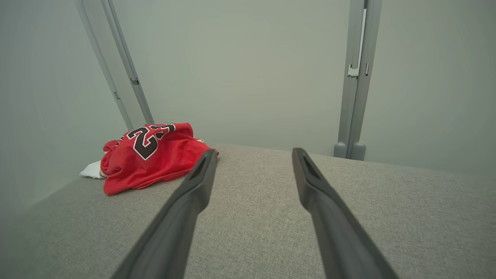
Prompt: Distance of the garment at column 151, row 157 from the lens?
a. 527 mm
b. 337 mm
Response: b

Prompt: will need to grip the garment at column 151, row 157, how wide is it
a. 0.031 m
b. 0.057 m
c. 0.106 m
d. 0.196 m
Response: c

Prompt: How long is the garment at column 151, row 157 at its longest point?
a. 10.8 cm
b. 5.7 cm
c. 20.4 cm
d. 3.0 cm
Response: c

